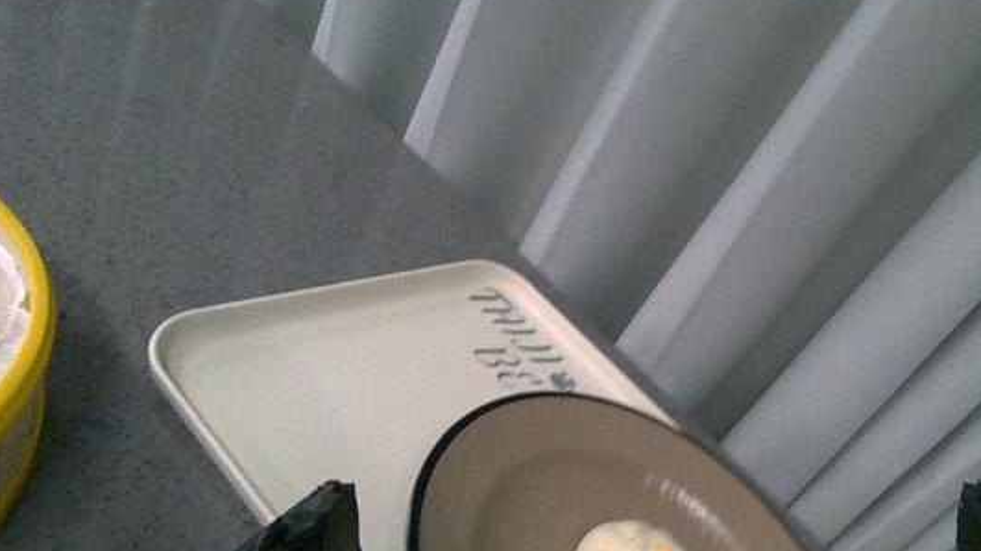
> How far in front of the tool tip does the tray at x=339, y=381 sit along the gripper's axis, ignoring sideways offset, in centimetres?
25.9 cm
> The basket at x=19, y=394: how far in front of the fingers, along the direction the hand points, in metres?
0.114 m
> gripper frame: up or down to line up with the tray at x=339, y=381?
down
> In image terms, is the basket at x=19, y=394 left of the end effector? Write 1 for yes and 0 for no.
1
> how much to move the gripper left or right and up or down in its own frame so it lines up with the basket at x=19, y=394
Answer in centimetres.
left by 18.7 cm and down by 6.0 cm
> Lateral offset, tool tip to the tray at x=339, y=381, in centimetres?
left by 14.3 cm
